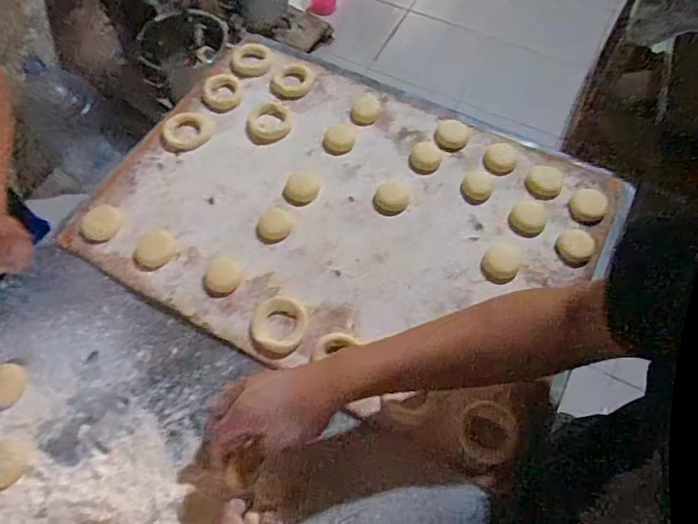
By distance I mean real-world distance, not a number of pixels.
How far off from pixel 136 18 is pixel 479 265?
1.484 m

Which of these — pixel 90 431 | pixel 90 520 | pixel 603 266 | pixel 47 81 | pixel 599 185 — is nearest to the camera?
pixel 90 520

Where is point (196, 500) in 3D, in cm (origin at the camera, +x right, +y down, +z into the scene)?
(-15.1, 23.5, 49.2)

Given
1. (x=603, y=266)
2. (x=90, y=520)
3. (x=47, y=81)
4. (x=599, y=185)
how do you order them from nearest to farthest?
(x=90, y=520) < (x=603, y=266) < (x=599, y=185) < (x=47, y=81)

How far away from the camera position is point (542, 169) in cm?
66.0

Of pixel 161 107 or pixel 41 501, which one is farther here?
pixel 161 107

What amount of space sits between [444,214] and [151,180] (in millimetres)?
389

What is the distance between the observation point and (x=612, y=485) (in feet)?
1.577

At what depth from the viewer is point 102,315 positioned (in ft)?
1.935

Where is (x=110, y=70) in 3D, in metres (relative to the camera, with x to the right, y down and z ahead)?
(-0.798, -0.641, 1.668)

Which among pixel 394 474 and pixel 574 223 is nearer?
pixel 394 474

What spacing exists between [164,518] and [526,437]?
0.367 metres

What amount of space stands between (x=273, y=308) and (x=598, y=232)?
0.403 metres

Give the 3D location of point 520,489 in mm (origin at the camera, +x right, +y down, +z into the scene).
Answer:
(170, 224, 492)

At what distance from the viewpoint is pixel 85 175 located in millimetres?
1803

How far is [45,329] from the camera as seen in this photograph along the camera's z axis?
57.9cm

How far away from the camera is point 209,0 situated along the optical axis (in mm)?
1739

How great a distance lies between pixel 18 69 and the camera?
153.6 centimetres

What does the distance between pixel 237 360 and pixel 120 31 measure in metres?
1.460

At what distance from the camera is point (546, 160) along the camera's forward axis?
0.669m

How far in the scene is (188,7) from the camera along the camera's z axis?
5.145 ft

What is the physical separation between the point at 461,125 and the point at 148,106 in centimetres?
138.3

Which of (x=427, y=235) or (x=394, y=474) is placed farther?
(x=427, y=235)
